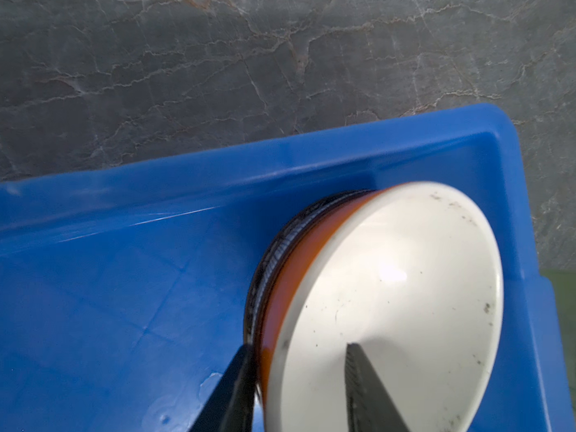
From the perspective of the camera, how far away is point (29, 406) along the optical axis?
0.489 feet

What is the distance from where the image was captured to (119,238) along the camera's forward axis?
0.157 meters

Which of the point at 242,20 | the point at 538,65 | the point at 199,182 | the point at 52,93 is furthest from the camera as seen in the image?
the point at 538,65

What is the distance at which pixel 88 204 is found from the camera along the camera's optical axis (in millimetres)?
74

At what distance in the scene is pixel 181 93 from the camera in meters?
0.170

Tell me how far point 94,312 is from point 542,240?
0.371 metres

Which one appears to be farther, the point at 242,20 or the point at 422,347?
the point at 242,20

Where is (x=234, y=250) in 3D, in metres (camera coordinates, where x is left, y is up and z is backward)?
(0.033, -0.020, -0.174)

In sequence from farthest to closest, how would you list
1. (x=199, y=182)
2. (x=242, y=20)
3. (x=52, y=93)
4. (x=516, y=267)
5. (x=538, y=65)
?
(x=538, y=65) → (x=242, y=20) → (x=52, y=93) → (x=516, y=267) → (x=199, y=182)

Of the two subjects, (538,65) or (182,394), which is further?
(538,65)

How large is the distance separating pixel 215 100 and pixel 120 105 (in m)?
0.053

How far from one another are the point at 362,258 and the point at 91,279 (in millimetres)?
145

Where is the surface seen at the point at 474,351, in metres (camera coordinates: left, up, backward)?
(-0.086, -0.058, -0.126)

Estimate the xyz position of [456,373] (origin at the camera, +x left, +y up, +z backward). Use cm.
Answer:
(-7.9, -6.9, -12.9)

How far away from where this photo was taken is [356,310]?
14.8 centimetres

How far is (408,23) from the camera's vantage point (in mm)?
216

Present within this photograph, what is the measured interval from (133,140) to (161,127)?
0.016 meters

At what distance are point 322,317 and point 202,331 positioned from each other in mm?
77

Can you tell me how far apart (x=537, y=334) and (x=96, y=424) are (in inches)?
8.87

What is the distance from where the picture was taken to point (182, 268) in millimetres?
167

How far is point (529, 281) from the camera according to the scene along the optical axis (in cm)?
12.1

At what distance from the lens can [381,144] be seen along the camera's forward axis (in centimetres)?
9.8

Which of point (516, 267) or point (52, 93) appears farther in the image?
point (52, 93)
